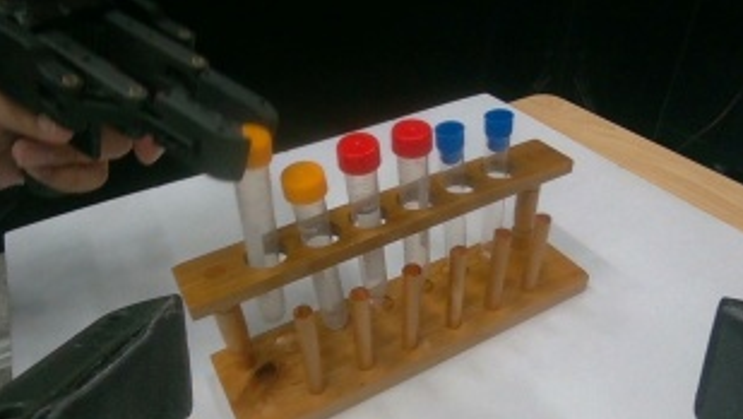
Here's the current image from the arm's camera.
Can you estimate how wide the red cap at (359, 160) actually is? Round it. 0.02 m
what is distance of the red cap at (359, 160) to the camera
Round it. 0.24 m
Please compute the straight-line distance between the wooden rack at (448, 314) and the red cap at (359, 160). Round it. 0.11 m
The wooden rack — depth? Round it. 0.31 m
